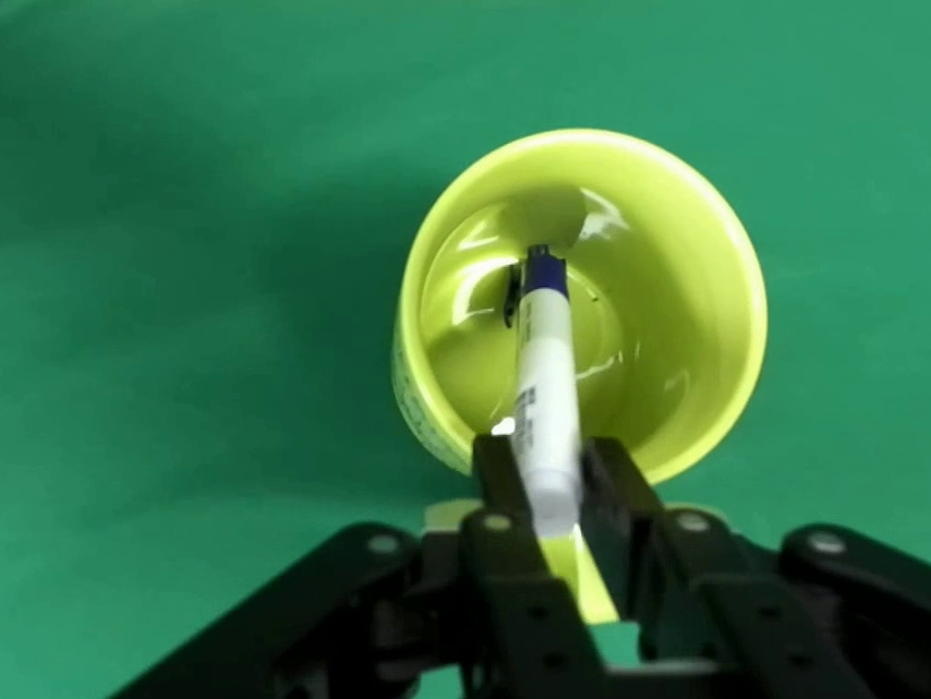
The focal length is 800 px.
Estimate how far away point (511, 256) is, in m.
0.267
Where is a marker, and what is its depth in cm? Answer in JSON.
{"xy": [544, 361], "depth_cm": 19.6}
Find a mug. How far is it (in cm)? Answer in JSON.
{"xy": [748, 305], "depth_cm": 18.6}
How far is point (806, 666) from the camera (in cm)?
8.8
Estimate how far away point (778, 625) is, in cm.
9.5
